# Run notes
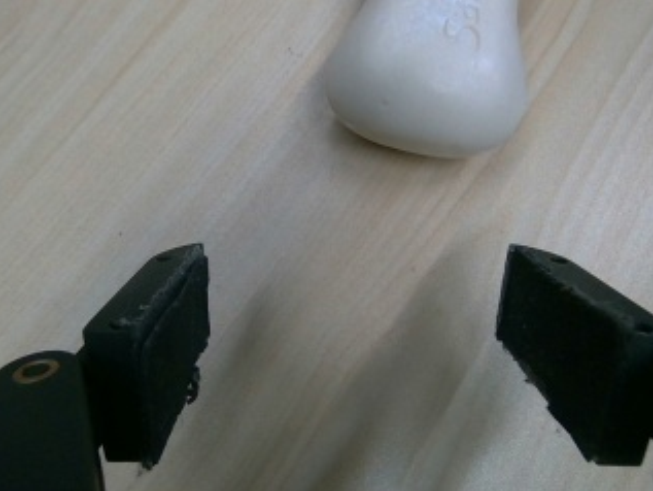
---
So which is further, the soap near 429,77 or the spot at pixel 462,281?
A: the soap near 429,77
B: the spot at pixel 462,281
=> B: the spot at pixel 462,281
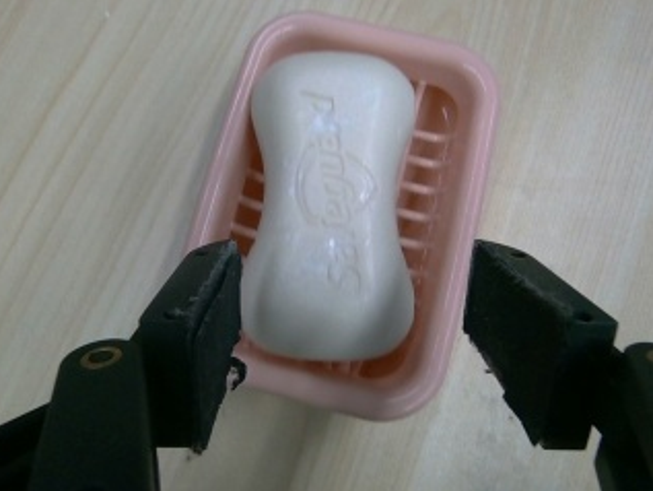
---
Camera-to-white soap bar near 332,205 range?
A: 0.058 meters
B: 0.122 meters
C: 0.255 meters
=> B: 0.122 meters
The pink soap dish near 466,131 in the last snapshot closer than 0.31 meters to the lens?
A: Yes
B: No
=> A: Yes
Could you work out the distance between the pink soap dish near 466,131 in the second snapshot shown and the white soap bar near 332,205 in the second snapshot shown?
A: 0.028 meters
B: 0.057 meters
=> B: 0.057 meters
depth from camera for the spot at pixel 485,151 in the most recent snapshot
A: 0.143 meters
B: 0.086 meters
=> A: 0.143 meters
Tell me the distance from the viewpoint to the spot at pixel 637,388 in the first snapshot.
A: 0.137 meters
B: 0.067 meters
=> B: 0.067 meters
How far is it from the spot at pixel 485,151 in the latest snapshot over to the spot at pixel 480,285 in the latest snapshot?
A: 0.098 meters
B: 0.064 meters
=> B: 0.064 meters
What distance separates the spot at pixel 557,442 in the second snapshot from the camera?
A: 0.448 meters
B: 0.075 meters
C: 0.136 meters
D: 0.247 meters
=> B: 0.075 meters
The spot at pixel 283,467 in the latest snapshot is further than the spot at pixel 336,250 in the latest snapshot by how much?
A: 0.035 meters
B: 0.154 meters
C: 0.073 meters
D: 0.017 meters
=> A: 0.035 meters
